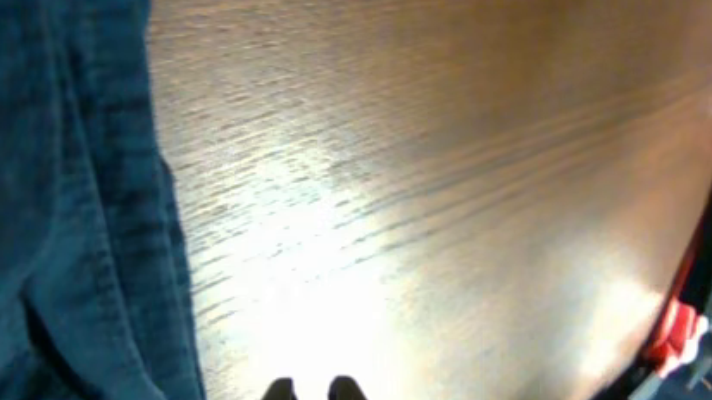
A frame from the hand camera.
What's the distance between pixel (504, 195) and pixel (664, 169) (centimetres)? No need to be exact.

roughly 20 cm

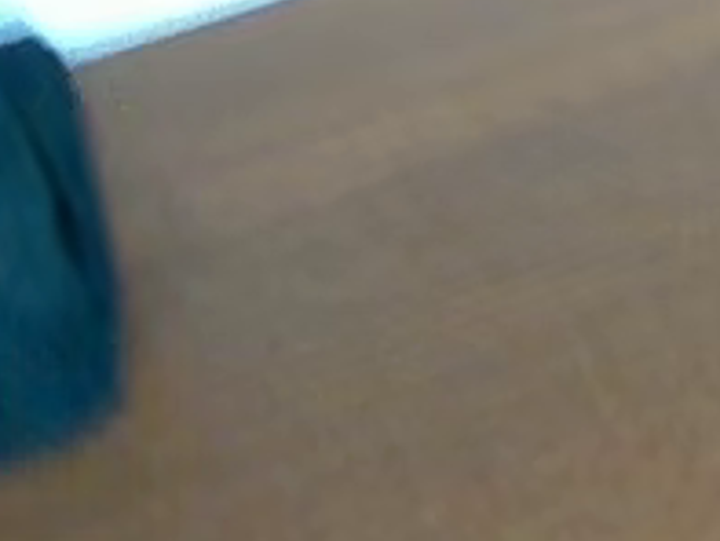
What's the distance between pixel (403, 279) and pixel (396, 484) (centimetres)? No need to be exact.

roughly 9 cm

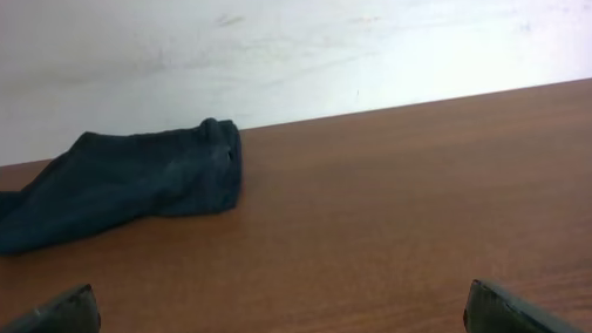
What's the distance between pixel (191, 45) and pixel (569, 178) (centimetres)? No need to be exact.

roughly 51 cm

